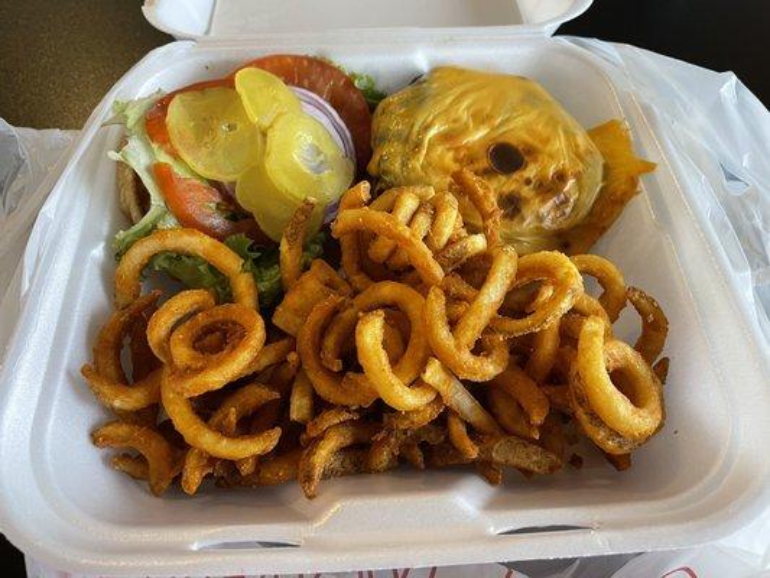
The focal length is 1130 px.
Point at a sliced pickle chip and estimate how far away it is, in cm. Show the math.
Pixel: (214, 133)
Edge pixels: (176, 96), (247, 168)
Size in pixels = √((247 - 176)² + (168 - 96)²) = 101 px
Real size ≈ 3.7 cm
Depth = focal length · real size / size in pixels = 1130 · 3.7 / 101 = 41.4 cm
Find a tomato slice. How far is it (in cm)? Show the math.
Pixel: (327, 91)
Edge pixels: (272, 55), (370, 132)
Size in pixels = √((370 - 272)² + (132 - 55)²) = 125 px
Real size ≈ 5.0 cm
Depth = focal length · real size / size in pixels = 1130 · 5.0 / 125 = 45.2 cm
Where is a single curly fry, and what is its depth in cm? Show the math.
Pixel: (607, 392)
Edge pixels: (582, 327), (650, 434)
Size in pixels = √((650 - 582)² + (434 - 327)²) = 127 px
Real size ≈ 3.8 cm
Depth = focal length · real size / size in pixels = 1130 · 3.8 / 127 = 33.8 cm
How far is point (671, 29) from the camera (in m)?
0.560
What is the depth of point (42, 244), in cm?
37.9
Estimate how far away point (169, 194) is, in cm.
41.0
